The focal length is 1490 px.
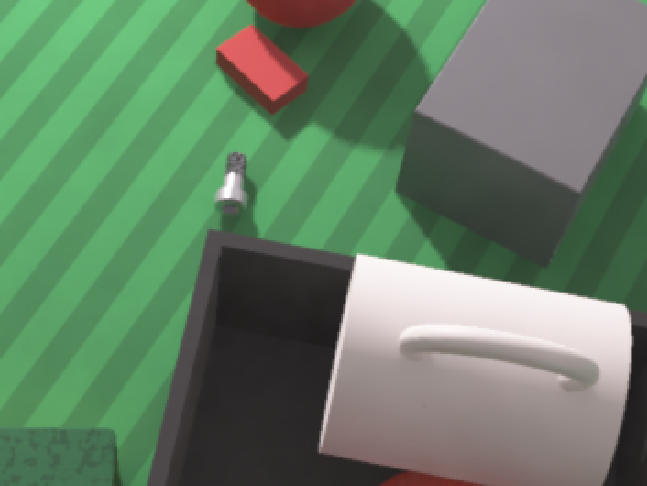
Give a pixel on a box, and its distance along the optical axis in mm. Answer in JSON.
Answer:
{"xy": [532, 105], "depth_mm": 675}

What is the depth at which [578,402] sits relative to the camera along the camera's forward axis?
539 millimetres

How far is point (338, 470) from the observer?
64.6 centimetres

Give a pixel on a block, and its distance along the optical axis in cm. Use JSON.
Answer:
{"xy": [261, 68], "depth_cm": 74.0}

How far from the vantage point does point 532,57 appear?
0.69 metres

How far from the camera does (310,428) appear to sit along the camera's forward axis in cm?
65.5

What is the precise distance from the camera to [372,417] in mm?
543

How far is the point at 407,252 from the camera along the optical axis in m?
0.71

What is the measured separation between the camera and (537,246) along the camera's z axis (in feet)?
2.30

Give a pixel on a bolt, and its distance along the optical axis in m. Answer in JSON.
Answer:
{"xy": [233, 187], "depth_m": 0.700}
